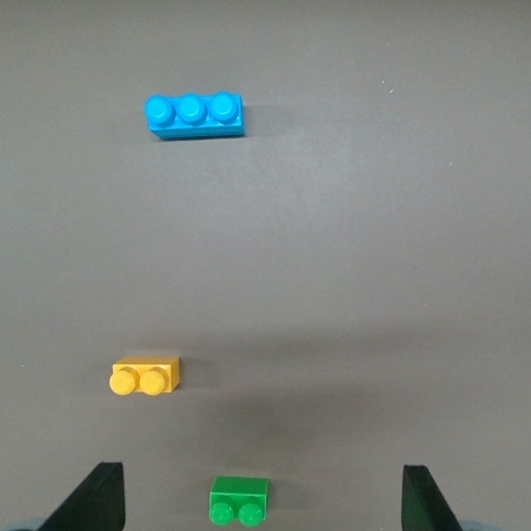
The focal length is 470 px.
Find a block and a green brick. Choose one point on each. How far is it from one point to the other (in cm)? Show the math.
Block: pixel (145, 377), depth ~ 48.1 cm
Green brick: pixel (237, 501), depth ~ 51.6 cm
Difference across the image ~ 16.9 cm
Depth difference = 51.6 - 48.1 = 3.5 cm
Total distance = sqrt(difference across the image**2 + depth difference**2) = sqrt(16.9**2 + 3.5**2) = 17.3 cm
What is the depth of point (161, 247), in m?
0.524
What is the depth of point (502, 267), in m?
0.530
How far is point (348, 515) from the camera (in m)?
0.564
